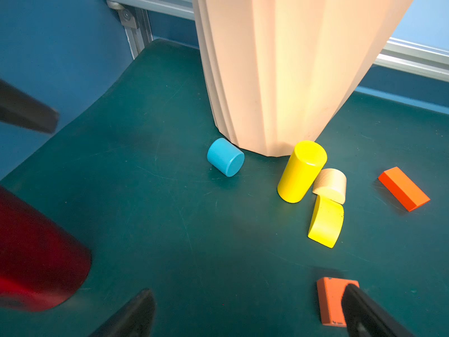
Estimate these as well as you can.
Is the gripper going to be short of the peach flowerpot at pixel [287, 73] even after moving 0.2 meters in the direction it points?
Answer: no
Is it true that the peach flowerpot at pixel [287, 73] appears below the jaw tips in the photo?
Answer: No.
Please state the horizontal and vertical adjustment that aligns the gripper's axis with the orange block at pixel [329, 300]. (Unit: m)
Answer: In the tool frame, pointing the fingers straight at the orange block at pixel [329, 300] calls for a shift of 0.061 meters to the right and 0.047 meters down.
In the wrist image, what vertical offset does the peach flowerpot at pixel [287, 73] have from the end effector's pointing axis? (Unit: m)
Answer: 0.092 meters up in the tool frame.
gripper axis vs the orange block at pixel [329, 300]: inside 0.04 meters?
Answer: no
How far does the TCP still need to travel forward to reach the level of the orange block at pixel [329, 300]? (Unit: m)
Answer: 0.025 meters.
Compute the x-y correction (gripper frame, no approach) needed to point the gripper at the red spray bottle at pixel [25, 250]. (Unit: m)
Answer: That's 0.111 meters to the left and 0.018 meters up.
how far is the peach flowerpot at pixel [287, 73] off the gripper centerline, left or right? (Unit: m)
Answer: Something like 0.030 meters to the right.
